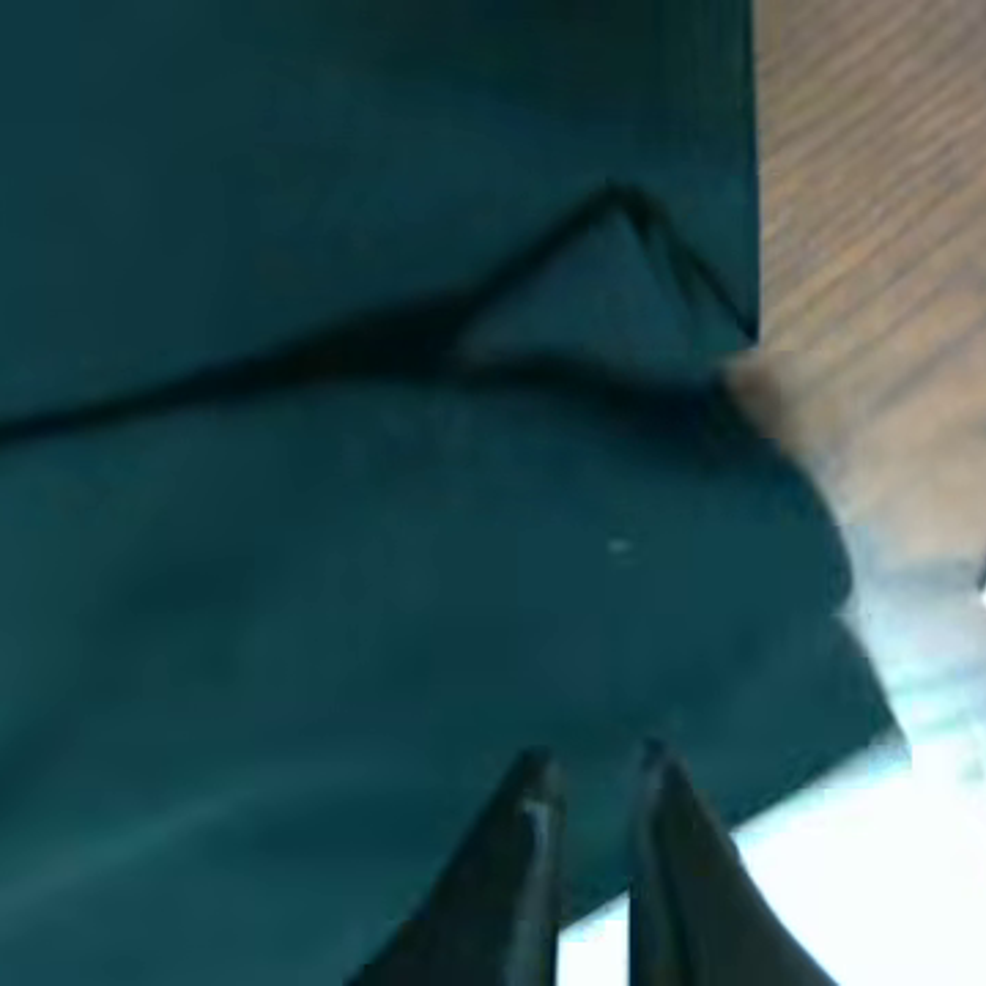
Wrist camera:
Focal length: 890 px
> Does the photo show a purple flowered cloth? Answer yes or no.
no
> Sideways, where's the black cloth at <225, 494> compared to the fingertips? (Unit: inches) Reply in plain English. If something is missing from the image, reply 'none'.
I'd say 4.0 inches left.
